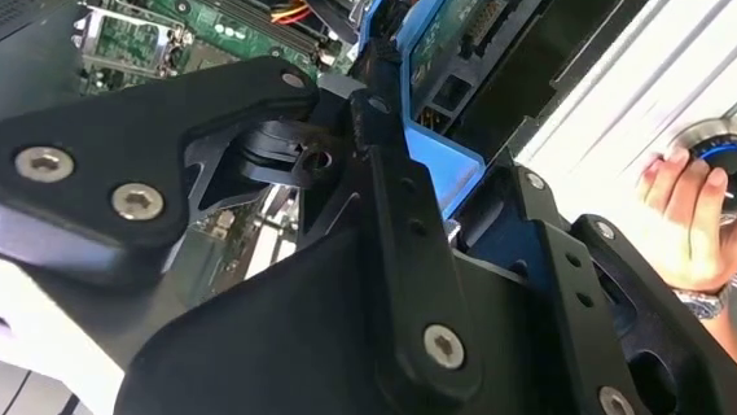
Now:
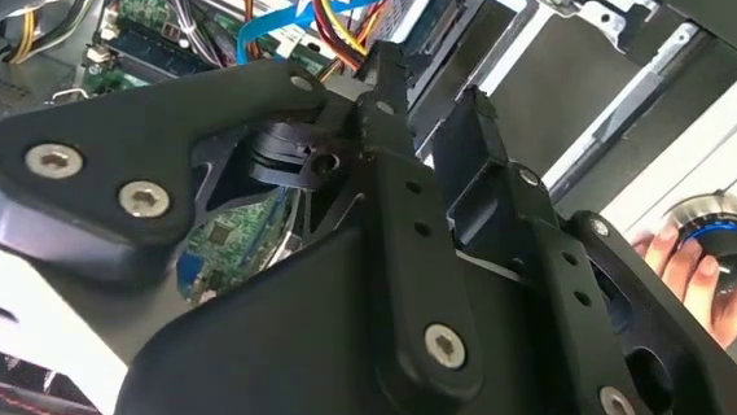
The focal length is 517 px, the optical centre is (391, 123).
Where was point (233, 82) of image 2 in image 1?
on the gripper
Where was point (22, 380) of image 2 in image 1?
hidden
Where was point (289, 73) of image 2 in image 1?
on the gripper
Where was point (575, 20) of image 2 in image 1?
out of view
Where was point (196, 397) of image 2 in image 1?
on the gripper
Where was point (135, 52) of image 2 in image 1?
out of view
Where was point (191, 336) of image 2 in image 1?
on the gripper
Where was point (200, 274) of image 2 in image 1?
hidden
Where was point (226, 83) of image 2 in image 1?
on the gripper
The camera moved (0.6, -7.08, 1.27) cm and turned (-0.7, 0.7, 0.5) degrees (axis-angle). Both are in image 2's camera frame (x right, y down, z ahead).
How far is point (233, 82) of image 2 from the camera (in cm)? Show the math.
In image 1: it moves with the camera, so can't triangulate
Estimated depth ≈ 9.9 cm
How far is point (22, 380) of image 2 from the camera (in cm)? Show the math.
In image 1: hidden, so can't triangulate
Estimated depth ≈ 31.7 cm
